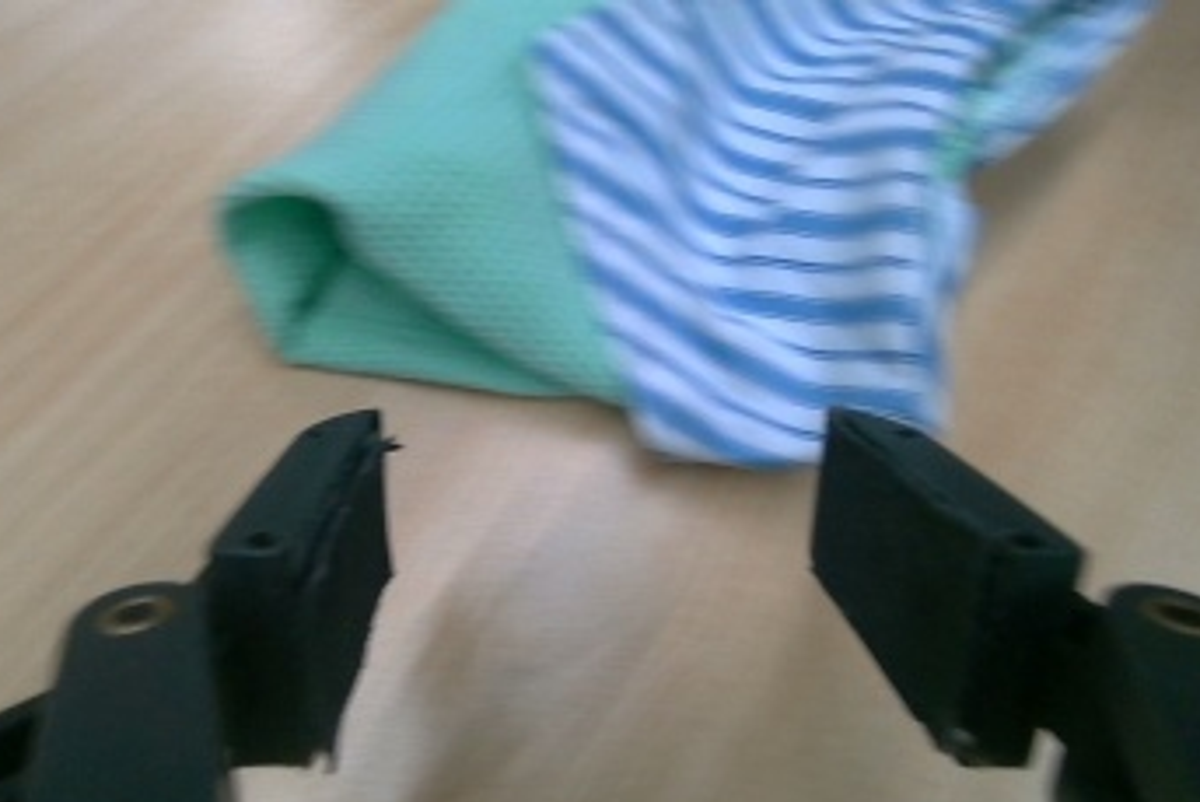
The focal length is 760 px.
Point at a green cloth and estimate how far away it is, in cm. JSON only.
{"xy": [411, 274], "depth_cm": 15.1}
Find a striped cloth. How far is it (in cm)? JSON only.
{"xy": [774, 127], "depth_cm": 18.1}
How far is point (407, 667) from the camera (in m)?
0.135
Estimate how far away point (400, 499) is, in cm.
14.8
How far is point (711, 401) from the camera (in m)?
0.151
